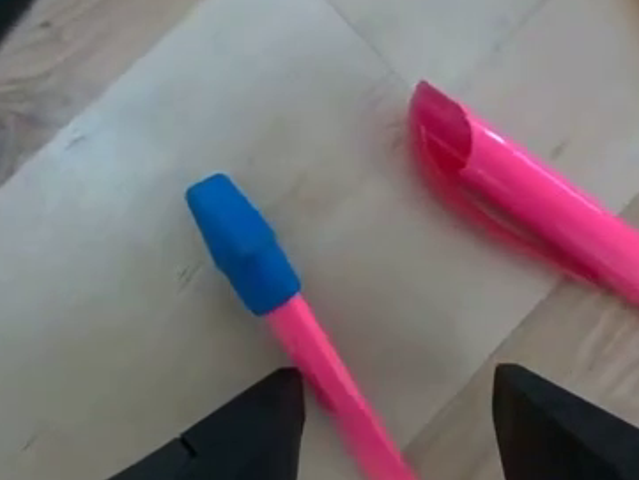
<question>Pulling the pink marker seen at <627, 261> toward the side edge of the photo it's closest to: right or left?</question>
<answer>right</answer>
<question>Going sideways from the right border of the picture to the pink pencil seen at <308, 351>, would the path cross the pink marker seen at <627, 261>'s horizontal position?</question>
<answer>yes</answer>
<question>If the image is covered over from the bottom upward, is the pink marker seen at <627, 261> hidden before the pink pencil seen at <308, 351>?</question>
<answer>no</answer>
